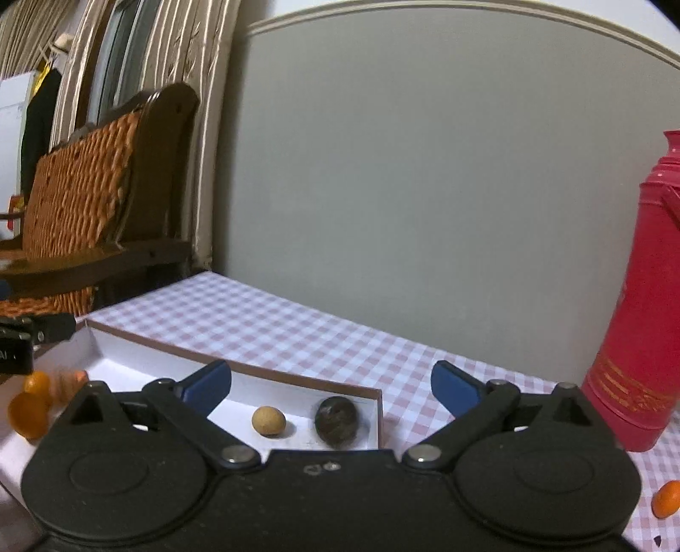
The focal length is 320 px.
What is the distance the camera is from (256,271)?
2.060ft

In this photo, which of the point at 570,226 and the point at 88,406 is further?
the point at 570,226

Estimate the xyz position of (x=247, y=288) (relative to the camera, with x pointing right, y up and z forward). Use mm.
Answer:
(-159, 0, 559)

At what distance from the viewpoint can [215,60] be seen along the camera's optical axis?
492mm

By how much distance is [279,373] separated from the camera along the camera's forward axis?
0.869 feet

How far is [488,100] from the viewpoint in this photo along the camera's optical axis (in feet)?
1.16

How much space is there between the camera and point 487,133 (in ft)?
1.21

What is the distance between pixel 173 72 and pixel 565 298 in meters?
0.87

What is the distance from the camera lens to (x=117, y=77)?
3.954 feet

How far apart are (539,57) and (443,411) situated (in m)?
0.49

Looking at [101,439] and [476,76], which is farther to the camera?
[476,76]

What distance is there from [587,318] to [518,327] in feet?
0.37

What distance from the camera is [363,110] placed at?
446 millimetres

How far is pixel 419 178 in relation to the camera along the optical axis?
0.43 metres

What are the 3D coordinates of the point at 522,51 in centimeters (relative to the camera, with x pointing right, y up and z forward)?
(27.1, 34.4, 30.0)

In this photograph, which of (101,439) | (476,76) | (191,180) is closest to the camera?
(101,439)

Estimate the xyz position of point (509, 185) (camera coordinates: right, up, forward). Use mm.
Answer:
(239, 141, 371)

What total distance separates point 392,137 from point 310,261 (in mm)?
254

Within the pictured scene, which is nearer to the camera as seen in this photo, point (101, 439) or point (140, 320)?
point (101, 439)

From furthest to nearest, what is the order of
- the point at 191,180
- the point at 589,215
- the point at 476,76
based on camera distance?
1. the point at 191,180
2. the point at 476,76
3. the point at 589,215

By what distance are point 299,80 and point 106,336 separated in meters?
0.51

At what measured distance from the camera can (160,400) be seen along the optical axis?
74 millimetres

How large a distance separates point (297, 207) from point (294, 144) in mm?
116
